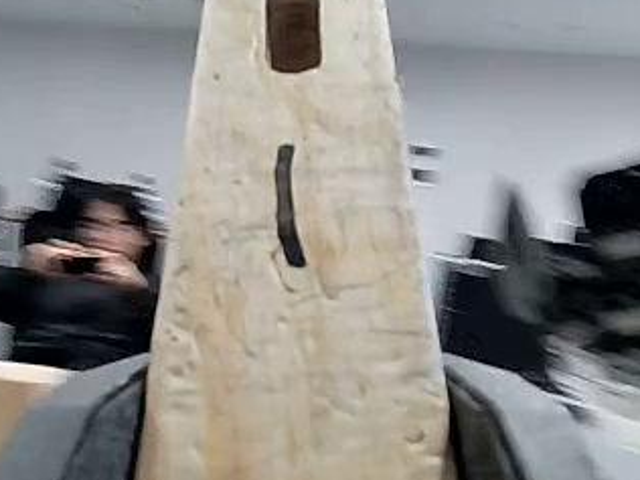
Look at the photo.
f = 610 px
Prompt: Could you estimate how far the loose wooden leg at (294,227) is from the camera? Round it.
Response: The distance between the lens and the loose wooden leg at (294,227) is 0.09 meters.

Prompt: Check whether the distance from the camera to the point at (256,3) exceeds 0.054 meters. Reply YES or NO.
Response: YES.

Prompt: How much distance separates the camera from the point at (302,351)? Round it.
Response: The point at (302,351) sits 0.08 meters from the camera.

